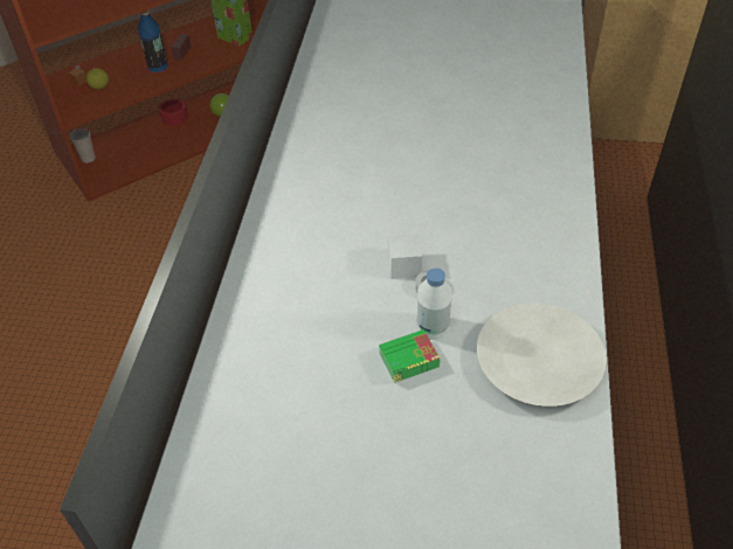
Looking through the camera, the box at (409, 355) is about 1.36 m away.
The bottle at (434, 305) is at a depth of 1.34 m.
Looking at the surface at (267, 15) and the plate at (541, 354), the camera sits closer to the plate at (541, 354).
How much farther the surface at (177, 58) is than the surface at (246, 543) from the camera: 1.49 m.
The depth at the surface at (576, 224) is 1.59 m.
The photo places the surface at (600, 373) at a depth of 1.33 m.
